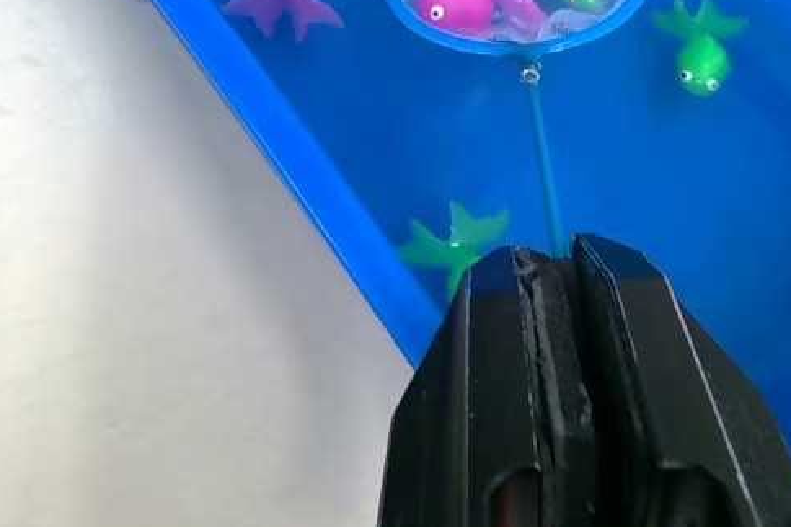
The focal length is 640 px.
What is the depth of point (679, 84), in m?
0.223
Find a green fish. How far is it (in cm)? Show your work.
Position in the image: (703, 59)
Opposite edges: (654, 18), (730, 62)
Size in pixels = √((730 − 654)² + (62 − 18)²) = 88 px
Physical size ≈ 3.2 cm
Depth = focal length × physical size ÷ size in pixels = 640 × 3.2 ÷ 88 = 23.3 cm
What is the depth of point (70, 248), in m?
0.189
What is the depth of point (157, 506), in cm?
17.0
